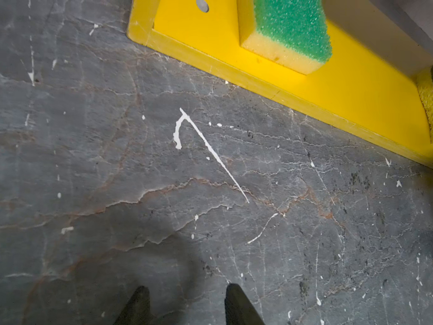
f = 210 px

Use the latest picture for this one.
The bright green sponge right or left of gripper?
right
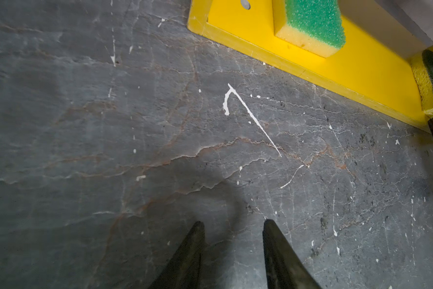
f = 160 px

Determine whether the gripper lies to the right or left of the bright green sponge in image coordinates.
left
